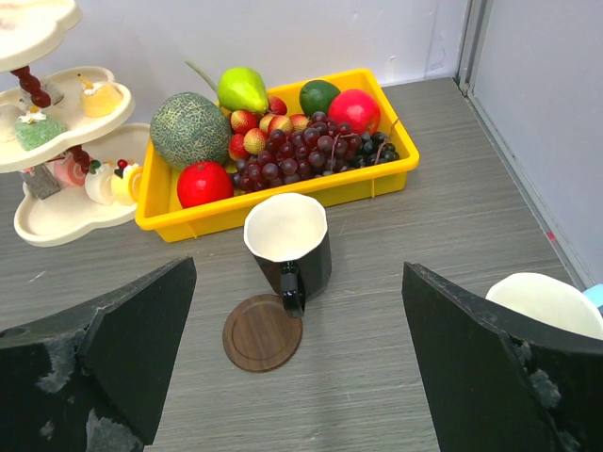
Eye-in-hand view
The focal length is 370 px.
<question>Report the depth value at pixel 463,69. [centimeters] Just the number.</question>
<answer>67.6</answer>
<question>depth of the black mug near 287,240
[centimeters] Just the number.</question>
<answer>37.9</answer>
<question>In this photo, does the yellow fruit tray near 212,220 lie less than 25 centimeters from the point the shot was taken from?</question>
<answer>no</answer>
<question>Report the point-to-point distance between the black mug near 287,240 and the yellow fruit tray near 212,220. [centimeters] Just the number.</question>
<answer>15.1</answer>
<question>Which has the lower depth value, the white-and-blue mug near 546,303 or pixel 311,271?</question>
<answer>white-and-blue mug near 546,303</answer>
<question>Which one is closer to the lens, pixel 524,129 or pixel 101,331, in this image?</question>
<answer>pixel 101,331</answer>
<question>So which is further, pixel 286,270 or pixel 305,327?</question>
<answer>pixel 305,327</answer>
<question>What's the distance from my viewpoint to pixel 101,120 (centimeters)? Just the number.</question>
<answer>49.2</answer>
